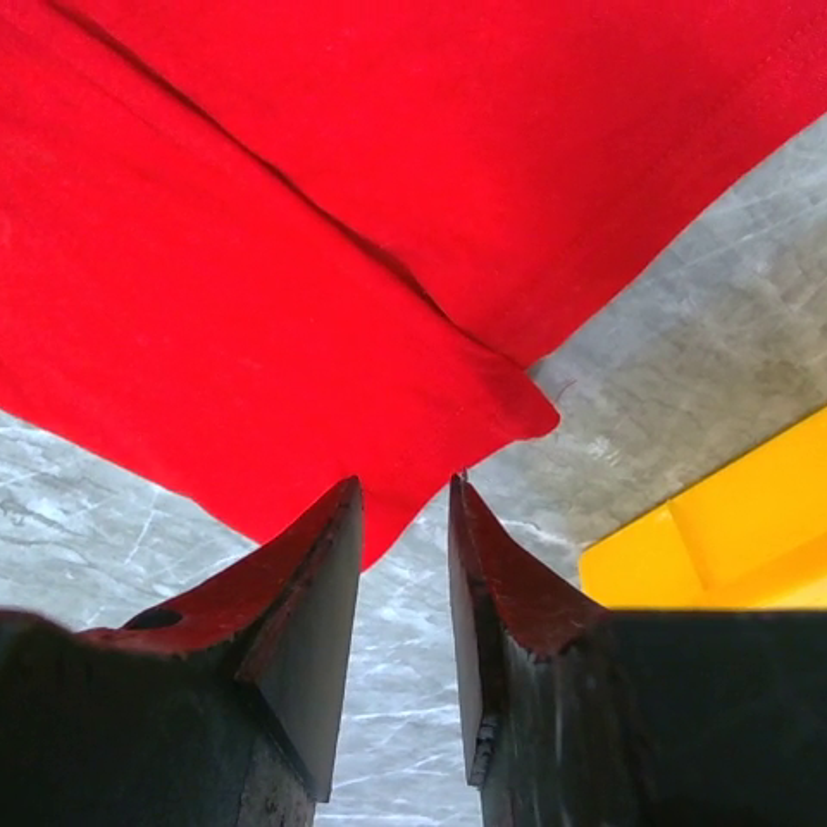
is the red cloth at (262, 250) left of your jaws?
yes
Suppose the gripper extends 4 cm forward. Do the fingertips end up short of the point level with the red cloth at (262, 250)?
yes
